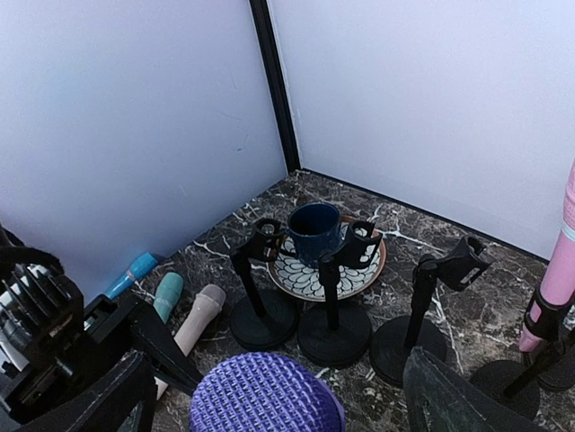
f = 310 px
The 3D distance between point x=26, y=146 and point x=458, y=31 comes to 756mm.
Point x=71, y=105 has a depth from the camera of 448mm.
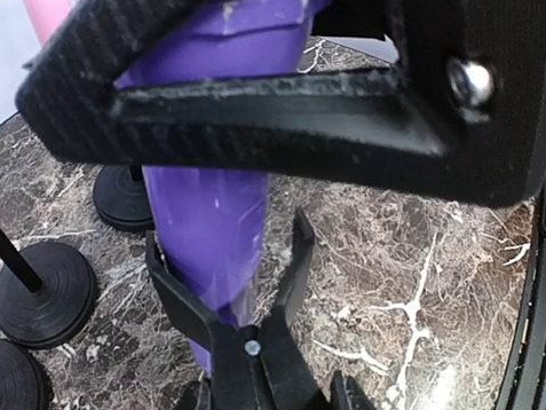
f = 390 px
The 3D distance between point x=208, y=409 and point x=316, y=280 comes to 285mm.
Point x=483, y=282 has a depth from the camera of 363mm.
